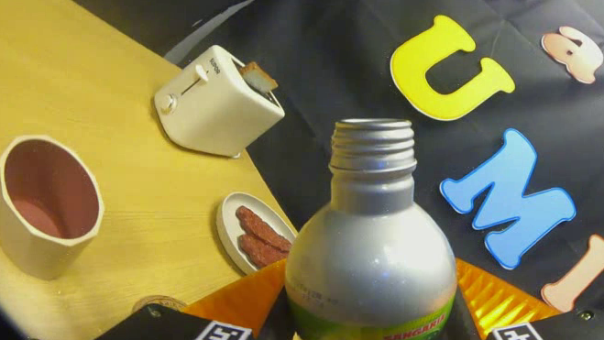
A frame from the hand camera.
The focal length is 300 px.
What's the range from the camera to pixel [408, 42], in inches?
29.3 in
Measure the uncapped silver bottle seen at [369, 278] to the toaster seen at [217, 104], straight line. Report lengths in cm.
42.2 cm
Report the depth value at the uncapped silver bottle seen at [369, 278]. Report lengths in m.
0.086 m
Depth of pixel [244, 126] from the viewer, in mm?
547 mm
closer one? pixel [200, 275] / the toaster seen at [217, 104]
pixel [200, 275]
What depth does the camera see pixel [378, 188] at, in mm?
92 mm
